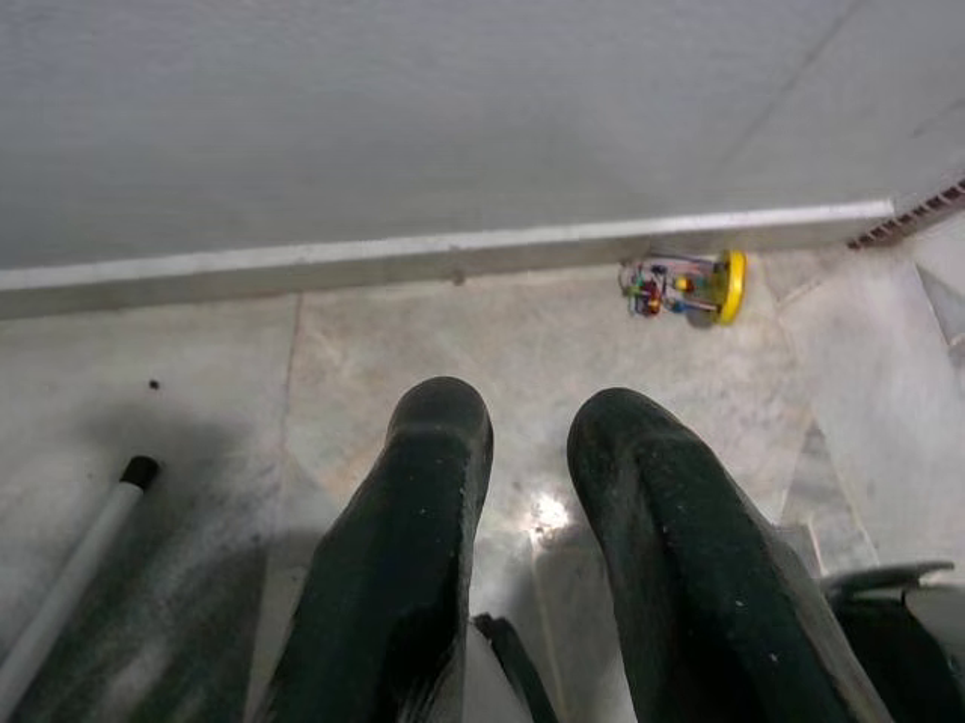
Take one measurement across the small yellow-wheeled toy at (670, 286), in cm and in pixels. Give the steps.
True span: about 13.7 cm
Endpoints: (620, 286), (744, 286)
Span in the image = 744 - 620 = 124 px
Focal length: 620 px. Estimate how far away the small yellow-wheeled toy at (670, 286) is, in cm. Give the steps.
Depth = focal length * true span / span in the image = 620 * 13.7 / 124 = 68.5 cm
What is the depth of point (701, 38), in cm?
37.0
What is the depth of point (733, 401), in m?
0.722
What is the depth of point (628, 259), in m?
0.726
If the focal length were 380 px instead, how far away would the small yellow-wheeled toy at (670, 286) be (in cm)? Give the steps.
Depth = focal length * true span / span in the image = 380 * 13.7 / 124 = 42.0 cm
